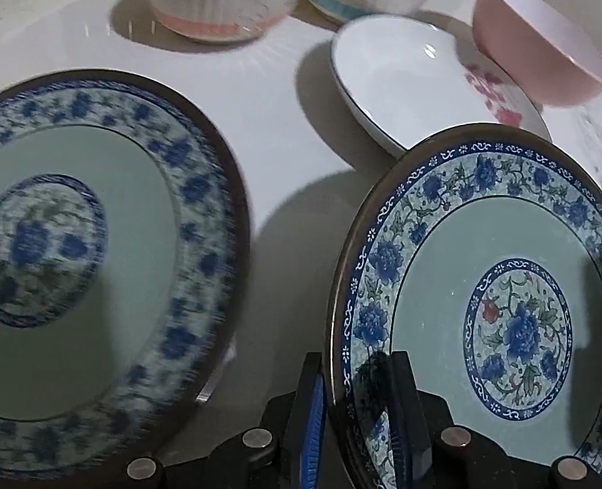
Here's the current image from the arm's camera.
Can you tell me whether point <267, 93> or point <397, 178> is closer to the camera?
A: point <267, 93> B: point <397, 178>
B: point <397, 178>
What's the z-distance of point <36, 229> from the camera?
A: 0.04 m B: 0.14 m C: 0.07 m D: 0.10 m
B: 0.14 m
What is the distance between the camera and point <295, 244>?
A: 0.18 m B: 0.09 m C: 0.05 m
A: 0.18 m
Give me the depth of point <264, 77>.
A: 0.16 m B: 0.23 m
B: 0.23 m
Point <36, 229> and point <397, 178>: distance?
A: 0.24 m B: 0.15 m C: 0.36 m D: 0.10 m
B: 0.15 m
Point <85, 212> vs point <441, 487>: is the first one farther from the camera?
A: Yes B: No
A: Yes
In the actual world, point <264, 77> is how far from point <441, 487>?
A: 0.13 m B: 0.23 m
B: 0.23 m
